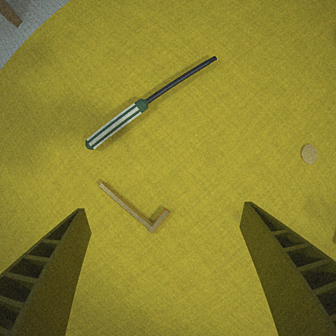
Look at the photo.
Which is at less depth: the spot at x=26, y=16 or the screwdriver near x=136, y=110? screwdriver near x=136, y=110
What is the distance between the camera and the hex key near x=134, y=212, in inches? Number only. 7.2
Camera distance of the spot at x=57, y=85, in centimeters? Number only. 20.1
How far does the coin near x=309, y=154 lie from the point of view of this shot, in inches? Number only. 6.9
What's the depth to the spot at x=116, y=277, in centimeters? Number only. 18.9
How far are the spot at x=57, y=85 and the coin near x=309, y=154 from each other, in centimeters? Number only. 28.0
